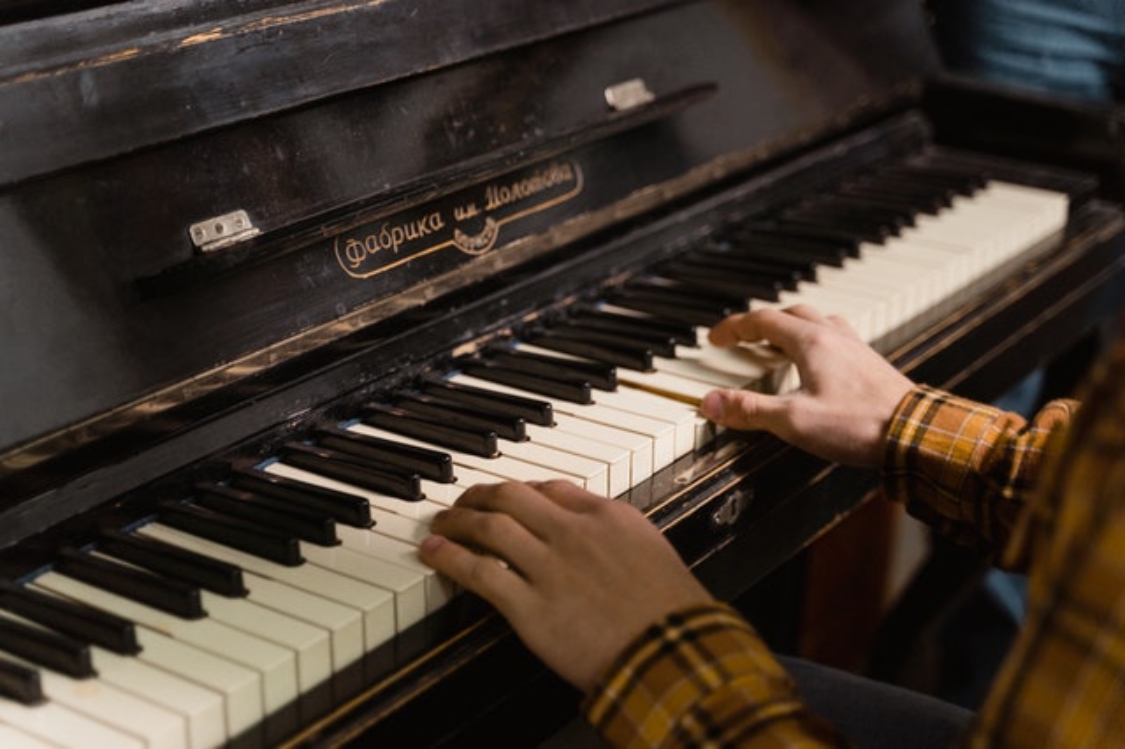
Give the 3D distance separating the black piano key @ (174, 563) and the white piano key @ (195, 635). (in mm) My estimate is 66 mm.
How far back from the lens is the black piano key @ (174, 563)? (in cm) Close to 105.6 cm.
